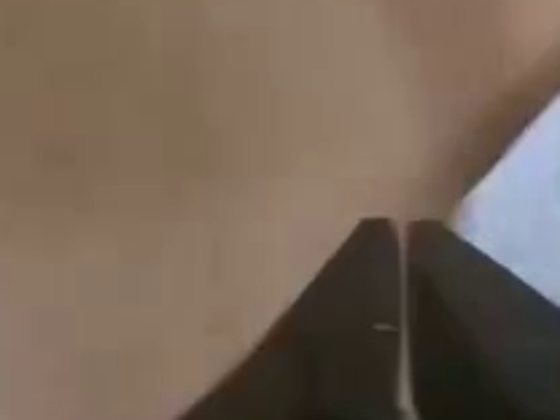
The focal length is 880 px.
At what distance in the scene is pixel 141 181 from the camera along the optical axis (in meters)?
0.125

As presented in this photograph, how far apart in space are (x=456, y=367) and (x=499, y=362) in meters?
0.012

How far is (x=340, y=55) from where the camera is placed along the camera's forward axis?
127 mm

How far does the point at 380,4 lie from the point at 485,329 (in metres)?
0.064

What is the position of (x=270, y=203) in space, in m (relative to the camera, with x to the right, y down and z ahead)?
(-0.001, -0.001, 0.132)

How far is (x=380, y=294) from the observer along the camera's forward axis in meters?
0.083

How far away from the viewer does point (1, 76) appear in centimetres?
11.4

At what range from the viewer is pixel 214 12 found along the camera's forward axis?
11.9 cm

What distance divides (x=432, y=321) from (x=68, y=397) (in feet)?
0.218

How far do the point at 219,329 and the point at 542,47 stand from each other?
0.222 ft

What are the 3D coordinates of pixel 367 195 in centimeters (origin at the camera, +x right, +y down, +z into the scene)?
(1.4, -0.3, 13.7)

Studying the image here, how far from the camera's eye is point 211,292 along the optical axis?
0.135m

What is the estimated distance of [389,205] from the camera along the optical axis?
0.454 feet

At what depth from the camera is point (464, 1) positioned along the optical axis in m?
0.130

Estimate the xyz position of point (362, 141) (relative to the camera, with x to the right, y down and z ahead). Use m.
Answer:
(0.013, -0.011, 0.133)

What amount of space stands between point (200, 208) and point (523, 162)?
5.4 cm

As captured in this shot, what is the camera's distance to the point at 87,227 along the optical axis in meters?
0.125
